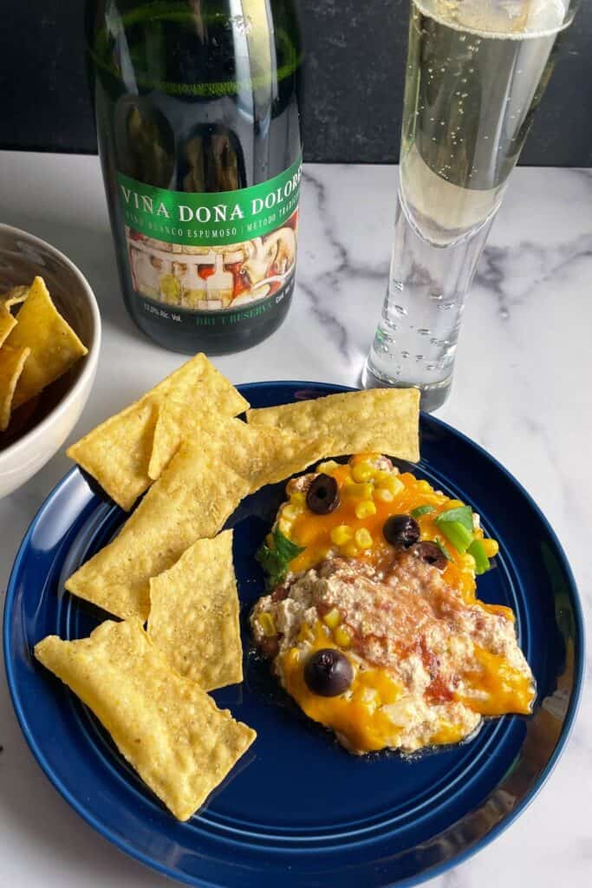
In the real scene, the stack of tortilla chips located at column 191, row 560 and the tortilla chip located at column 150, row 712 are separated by 62 mm, point to point.
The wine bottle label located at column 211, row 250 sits 578 mm from the camera.
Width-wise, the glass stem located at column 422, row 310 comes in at 34 mm.
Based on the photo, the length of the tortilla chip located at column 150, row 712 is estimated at 78 mm.
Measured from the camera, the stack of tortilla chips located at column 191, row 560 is 525 mm away.
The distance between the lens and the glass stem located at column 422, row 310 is 608 mm.
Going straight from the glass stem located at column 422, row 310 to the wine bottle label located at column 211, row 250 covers 97 mm.
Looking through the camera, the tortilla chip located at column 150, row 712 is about 490 mm away.
